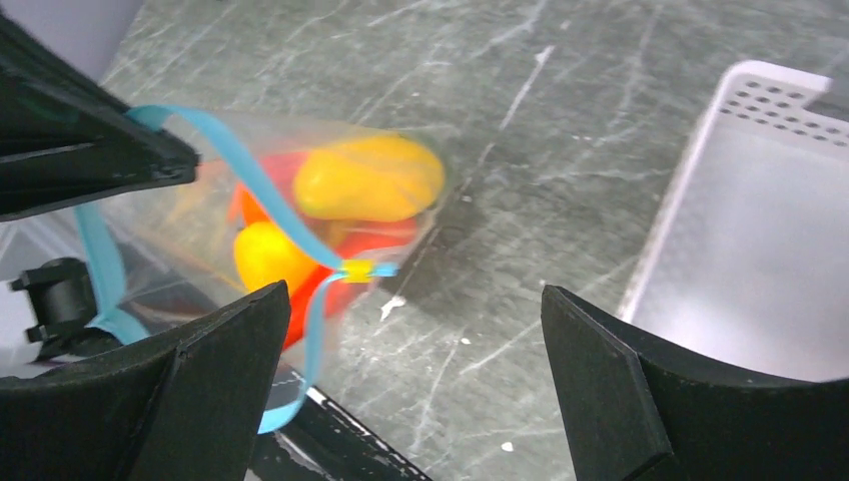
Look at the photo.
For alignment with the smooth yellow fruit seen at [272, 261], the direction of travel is left.
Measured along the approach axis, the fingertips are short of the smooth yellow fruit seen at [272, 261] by 11.4 cm.
